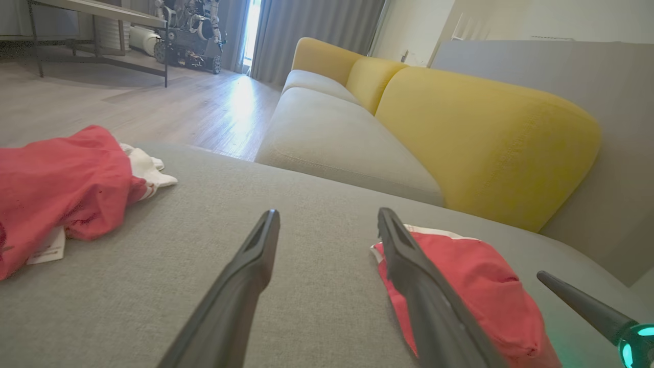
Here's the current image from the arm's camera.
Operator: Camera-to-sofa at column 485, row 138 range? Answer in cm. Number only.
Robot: 70.3
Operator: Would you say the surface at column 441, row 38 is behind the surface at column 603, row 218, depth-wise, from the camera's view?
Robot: Yes
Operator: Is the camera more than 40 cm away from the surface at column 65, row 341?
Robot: No
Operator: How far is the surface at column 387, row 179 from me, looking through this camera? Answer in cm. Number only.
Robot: 70.0
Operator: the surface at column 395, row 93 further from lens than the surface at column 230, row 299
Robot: Yes
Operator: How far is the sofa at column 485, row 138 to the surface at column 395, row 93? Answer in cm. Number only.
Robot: 82.8
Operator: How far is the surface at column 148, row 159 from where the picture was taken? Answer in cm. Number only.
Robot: 33.7
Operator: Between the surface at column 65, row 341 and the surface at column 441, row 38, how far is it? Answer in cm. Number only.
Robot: 213.9
